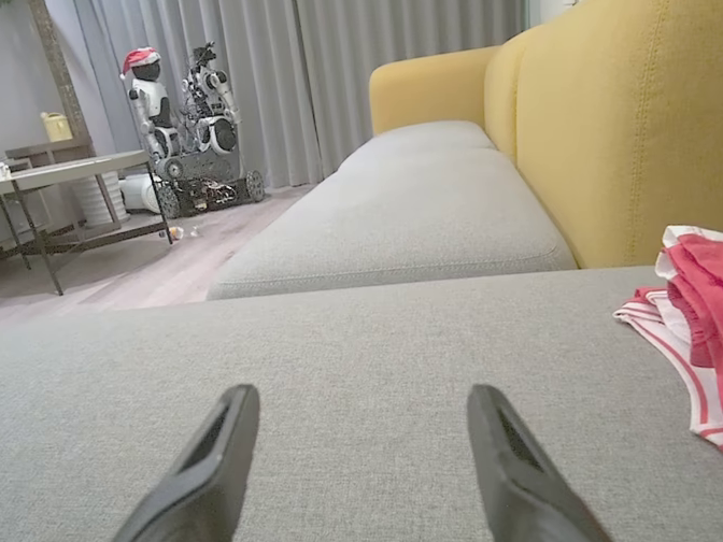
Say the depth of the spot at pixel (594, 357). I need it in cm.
34.9 centimeters
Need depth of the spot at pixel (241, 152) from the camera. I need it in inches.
161.3 inches
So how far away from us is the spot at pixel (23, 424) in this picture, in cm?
37.9 centimeters
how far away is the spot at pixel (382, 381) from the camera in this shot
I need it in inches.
14.0 inches
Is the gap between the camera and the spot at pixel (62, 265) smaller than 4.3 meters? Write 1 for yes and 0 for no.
1
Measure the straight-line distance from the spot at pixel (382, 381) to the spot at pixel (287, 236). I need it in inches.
23.4 inches
